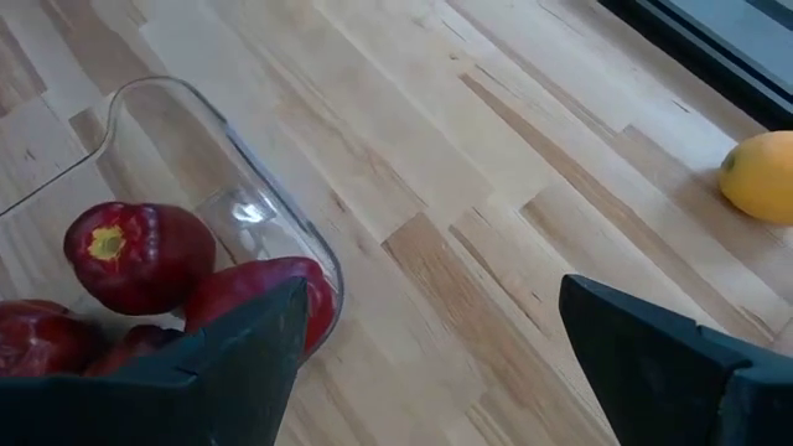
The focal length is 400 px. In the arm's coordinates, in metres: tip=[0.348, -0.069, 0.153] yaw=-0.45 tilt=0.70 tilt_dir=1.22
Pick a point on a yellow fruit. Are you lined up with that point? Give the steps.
Yellow fruit: pixel (756, 175)
Going straight down, the gripper lands at: (439, 336)
Offset right in the picture ~ 0.200 m
Offset up in the picture ~ 0.096 m
Picture right, in the arm's axes = (cos(yaw), sin(yaw)) = (cos(-0.45), sin(-0.45)) = (0.900, -0.435)
Picture up, in the arm's axes = (-sin(yaw), cos(yaw)) = (0.435, 0.900)
Move = offset right * picture right + offset up * picture up = 0.200 * (0.900, -0.435) + 0.096 * (0.435, 0.900) = (0.222, -0.001) m
New position = tip + move = (0.348, -0.069) + (0.222, -0.001) = (0.570, -0.070) m
Distance to move = sqrt(0.222**2 + (-0.001)**2) = 0.222 m
Lined up (within 0.02 m)? 0.222 >= 0.02, so no
